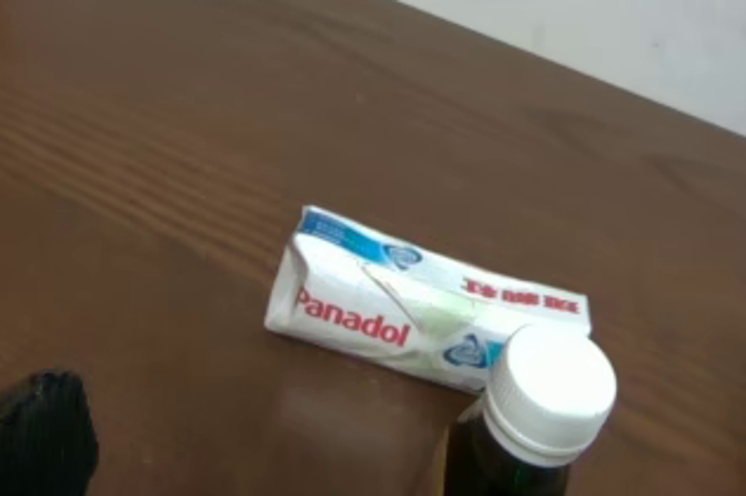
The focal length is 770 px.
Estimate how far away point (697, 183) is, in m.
0.529
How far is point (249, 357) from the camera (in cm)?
30.3
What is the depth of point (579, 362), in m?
0.191
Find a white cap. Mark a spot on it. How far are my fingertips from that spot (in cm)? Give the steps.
Where the fingertips would meet: at (430, 406), depth ~ 9.5 cm
White cap: at (551, 395), depth ~ 18.2 cm
Ahead = object depth - fingertip depth = 18.2 - 9.5 = 8.7 cm
Right of the fingertips ~ 2.8 cm
Down from the fingertips ~ 2.8 cm
Straight-line distance = sqrt(ahead**2 + right**2 + down**2) = sqrt(8.7**2 + 2.8**2 + 2.8**2) = 9.6 cm
